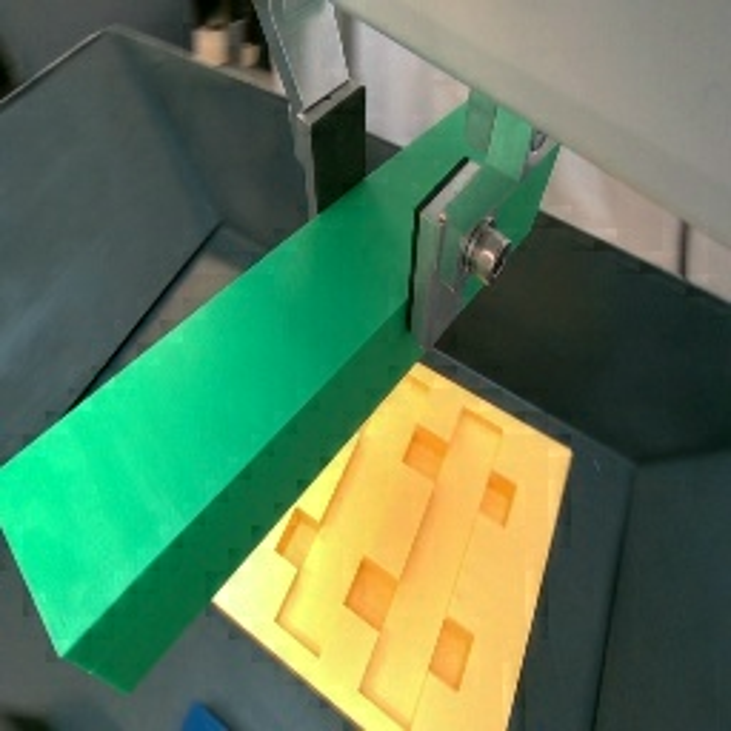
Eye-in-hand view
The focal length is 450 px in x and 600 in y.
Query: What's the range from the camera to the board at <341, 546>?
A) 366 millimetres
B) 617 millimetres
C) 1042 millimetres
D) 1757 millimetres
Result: A
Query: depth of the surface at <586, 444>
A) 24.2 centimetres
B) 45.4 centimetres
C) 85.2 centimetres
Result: B
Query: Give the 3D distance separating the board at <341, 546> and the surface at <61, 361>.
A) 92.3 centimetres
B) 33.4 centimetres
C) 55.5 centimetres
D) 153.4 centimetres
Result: B
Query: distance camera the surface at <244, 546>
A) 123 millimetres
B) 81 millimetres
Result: A
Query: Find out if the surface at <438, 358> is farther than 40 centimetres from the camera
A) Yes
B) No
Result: A
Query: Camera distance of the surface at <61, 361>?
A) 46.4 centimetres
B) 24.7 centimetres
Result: A
